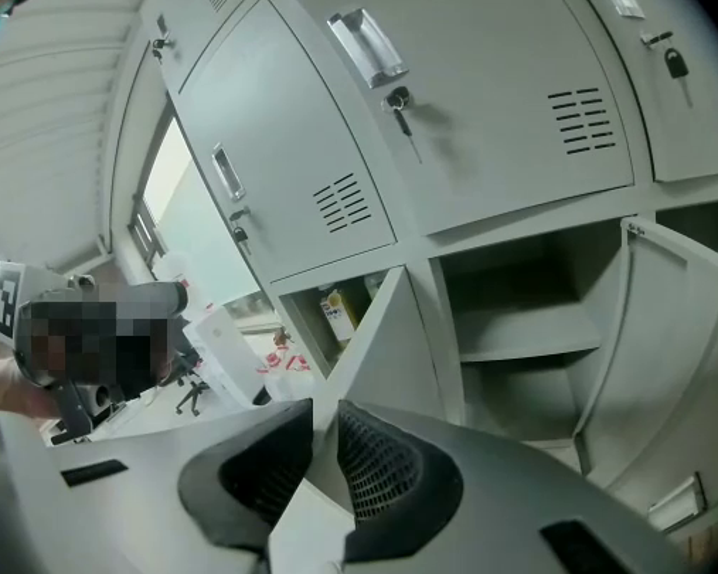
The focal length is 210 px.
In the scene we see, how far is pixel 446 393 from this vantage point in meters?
0.356

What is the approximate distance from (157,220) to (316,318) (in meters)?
2.946

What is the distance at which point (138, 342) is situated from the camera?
111 millimetres

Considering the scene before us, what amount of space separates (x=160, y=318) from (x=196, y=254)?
236.9cm

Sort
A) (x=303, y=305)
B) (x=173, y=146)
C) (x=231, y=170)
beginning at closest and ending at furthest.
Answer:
1. (x=231, y=170)
2. (x=303, y=305)
3. (x=173, y=146)

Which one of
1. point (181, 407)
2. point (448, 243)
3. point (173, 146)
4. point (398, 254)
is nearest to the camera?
point (448, 243)

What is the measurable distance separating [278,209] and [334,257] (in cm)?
11.9

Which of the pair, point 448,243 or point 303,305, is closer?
point 448,243

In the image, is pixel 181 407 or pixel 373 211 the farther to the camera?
pixel 181 407

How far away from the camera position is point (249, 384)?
1346 mm

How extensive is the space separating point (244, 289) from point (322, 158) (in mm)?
1861

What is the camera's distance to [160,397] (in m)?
1.984

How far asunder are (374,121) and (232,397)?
196.2 cm

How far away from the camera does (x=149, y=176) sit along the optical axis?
1.655 meters

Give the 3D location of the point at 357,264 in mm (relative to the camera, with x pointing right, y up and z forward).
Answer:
(-2, 33, 307)

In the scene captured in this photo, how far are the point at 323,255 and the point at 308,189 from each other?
0.100 metres

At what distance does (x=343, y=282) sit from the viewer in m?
0.477

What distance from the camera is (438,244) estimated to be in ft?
0.826

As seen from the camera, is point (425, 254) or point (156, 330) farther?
point (425, 254)

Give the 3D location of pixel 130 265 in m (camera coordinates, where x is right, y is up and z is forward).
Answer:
(-3.612, 0.408, 2.285)

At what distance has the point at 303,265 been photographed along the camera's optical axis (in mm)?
347

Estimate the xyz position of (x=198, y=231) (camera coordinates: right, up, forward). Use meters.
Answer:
(-1.502, 0.555, 1.669)

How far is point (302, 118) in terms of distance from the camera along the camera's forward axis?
23.1 cm
